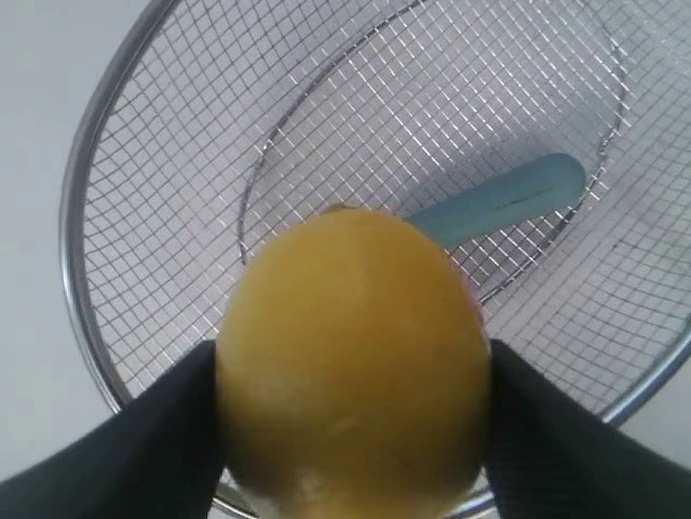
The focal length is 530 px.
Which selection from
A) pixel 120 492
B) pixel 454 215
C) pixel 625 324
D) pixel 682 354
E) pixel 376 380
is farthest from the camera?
pixel 625 324

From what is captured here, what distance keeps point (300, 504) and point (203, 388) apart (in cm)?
2.6

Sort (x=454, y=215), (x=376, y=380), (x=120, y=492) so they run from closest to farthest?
(x=120, y=492)
(x=376, y=380)
(x=454, y=215)

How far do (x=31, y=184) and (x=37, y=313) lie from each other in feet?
0.18

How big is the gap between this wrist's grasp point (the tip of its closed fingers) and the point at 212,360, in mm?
33

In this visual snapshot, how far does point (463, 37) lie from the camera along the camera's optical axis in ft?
0.83

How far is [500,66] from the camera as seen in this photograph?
0.26 meters

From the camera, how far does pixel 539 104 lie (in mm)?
255

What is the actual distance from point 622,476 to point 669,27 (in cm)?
26.8

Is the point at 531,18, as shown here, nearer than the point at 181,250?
No

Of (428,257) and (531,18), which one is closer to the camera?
(428,257)

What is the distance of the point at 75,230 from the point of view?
0.534ft

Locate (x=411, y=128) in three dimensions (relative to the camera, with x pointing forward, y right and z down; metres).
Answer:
(0.244, 0.031, -0.049)

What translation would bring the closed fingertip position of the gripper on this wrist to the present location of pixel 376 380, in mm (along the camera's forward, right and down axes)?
(-32, 4, -8)

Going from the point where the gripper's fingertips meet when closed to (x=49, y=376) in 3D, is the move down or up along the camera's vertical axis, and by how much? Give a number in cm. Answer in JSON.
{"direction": "down", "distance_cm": 2.6}

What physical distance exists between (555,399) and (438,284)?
27 millimetres

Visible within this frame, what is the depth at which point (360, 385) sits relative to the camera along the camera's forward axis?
0.288 feet

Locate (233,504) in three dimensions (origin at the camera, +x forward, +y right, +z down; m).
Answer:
(0.159, -0.033, 0.080)

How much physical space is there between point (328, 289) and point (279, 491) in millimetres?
35

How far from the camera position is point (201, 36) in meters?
0.21

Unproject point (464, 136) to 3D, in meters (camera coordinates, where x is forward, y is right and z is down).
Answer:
(0.248, 0.057, -0.046)

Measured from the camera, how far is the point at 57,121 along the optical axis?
0.23 metres

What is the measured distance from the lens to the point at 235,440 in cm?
9.6

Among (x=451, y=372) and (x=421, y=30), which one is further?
(x=421, y=30)

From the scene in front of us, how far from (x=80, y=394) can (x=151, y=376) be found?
2.8cm

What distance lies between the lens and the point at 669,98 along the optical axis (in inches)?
10.44

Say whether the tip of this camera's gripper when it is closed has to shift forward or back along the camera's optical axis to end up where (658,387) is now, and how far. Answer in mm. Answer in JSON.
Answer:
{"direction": "forward", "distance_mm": 65}
